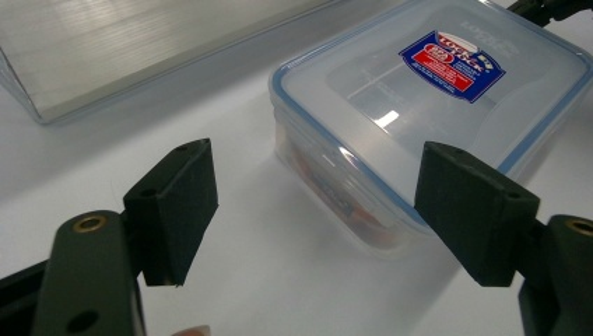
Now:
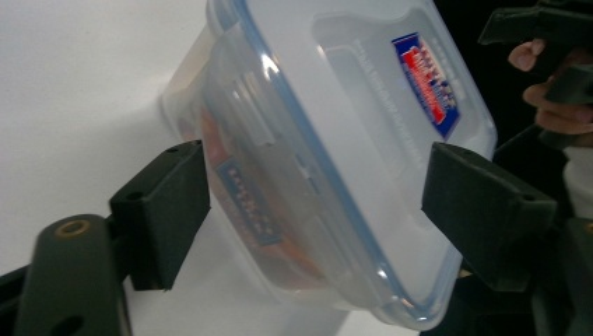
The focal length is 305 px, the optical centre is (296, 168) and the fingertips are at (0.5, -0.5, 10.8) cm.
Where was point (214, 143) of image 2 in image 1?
[302, 162]
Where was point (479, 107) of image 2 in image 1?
[552, 48]
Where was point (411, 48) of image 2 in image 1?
[425, 46]
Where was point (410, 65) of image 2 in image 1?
[422, 60]
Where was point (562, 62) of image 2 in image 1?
out of view
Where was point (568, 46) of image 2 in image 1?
out of view
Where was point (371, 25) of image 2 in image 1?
[376, 53]
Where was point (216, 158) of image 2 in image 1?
[307, 170]
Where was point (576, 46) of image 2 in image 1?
out of view
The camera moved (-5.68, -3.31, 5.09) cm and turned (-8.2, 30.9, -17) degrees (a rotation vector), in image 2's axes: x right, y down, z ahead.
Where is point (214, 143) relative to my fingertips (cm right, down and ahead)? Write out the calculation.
Same point in image 1: (302, 162)
Lens distortion: small
With the camera's turn undone = (302, 162) rotated by (8.2, -30.9, 17) degrees = (132, 88)
Disparity in x = 132 − 214 = -82 px
Pixels from centre = 132 − 296 = -164 px
Depth = (focal length × move right − pixels from centre × move ahead) / disparity = (305 × (-5.68) − (-164) × 5.09) / (-82) = (-1732.4 − (-834.76)) / (-82) = -897.64 / (-82) = 10.9 cm
Right of the camera = (x − centre x) × depth / focal length = (214 − 296) × 10.9 / 305 = -2.9 cm
Down from the camera = (y − centre y) × depth / focal length = (143 − 168) × 10.9 / 305 = -0.9 cm
From the fingertips = (right, down, depth) − fingertips = (-2.9, -0.9, 10.9) − (0.5, -0.5, 10.8) = (-3.4, -0.4, 0.1) cm
Between the fingers? maybe
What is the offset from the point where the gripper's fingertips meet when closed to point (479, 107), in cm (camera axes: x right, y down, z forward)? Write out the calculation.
Same point in image 1: (552, 48)
Lens distortion: small
With the camera's turn undone = (552, 48) rotated by (8.2, -30.9, 17) degrees = (374, 76)
Disparity in x = 374 − 479 = -105 px
Pixels from centre = 374 − 296 = 78 px
Depth = (focal length × move right − pixels from centre × move ahead) / disparity = (305 × (-5.68) − 78 × 5.09) / (-105) = (-1732.4 − 397.02) / (-105) = -2129.42 / (-105) = 20.3 cm
Right of the camera = (x − centre x) × depth / focal length = (479 − 296) × 20.3 / 305 = 12.2 cm
Down from the camera = (y − centre y) × depth / focal length = (107 − 168) × 20.3 / 305 = -4.1 cm
From the fingertips = (right, down, depth) − fingertips = (12.2, -4.1, 20.3) − (0.5, -0.5, 10.8) = (11.7, -3.6, 9.5) cm
Between the fingers? no
